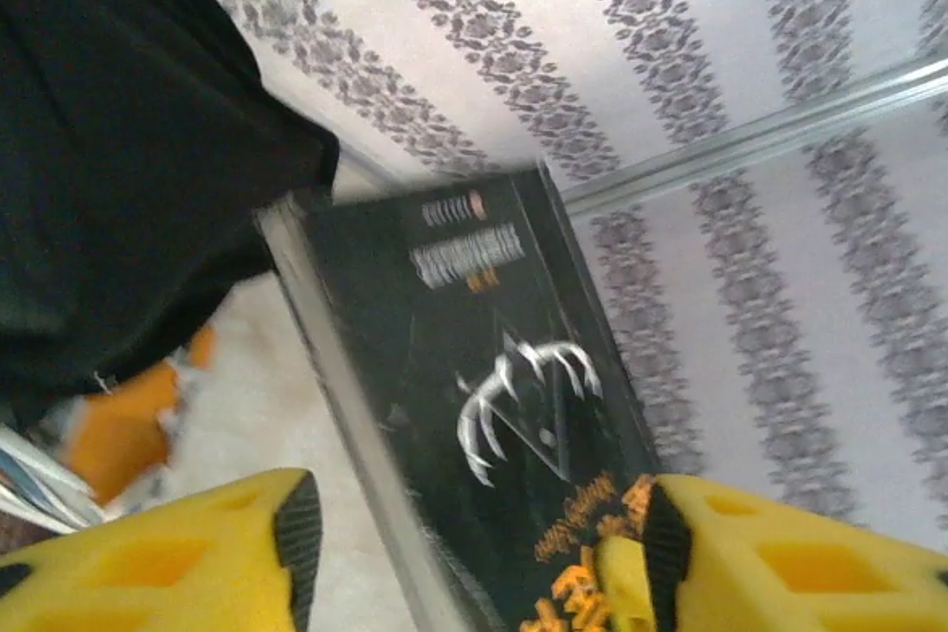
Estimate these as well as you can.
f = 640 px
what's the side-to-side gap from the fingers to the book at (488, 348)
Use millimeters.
Probably 2 millimetres to the right.
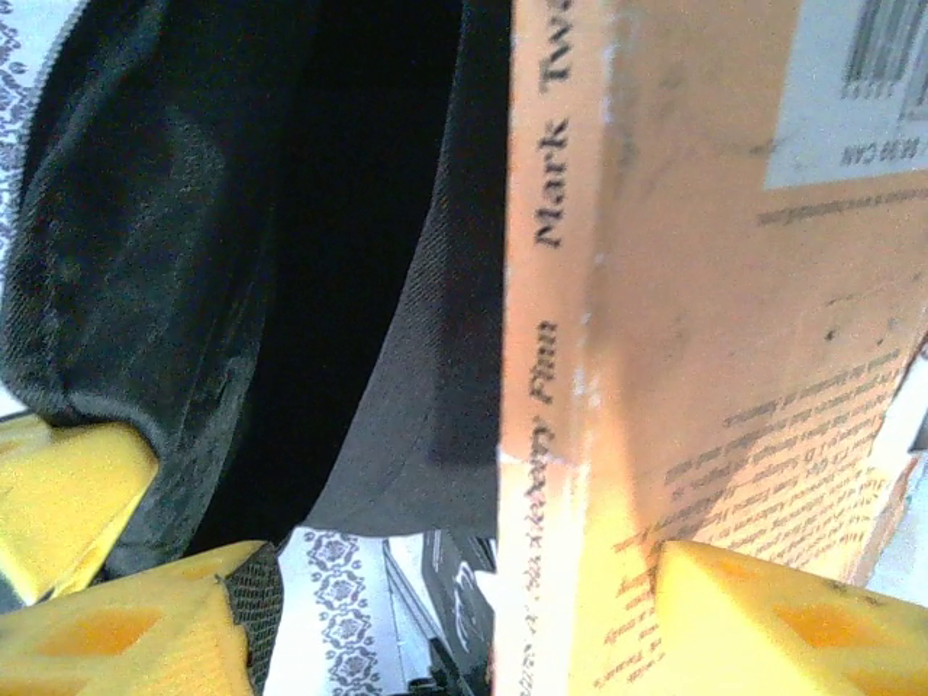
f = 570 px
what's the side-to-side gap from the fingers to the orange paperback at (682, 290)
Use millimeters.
Probably 27 millimetres to the right.
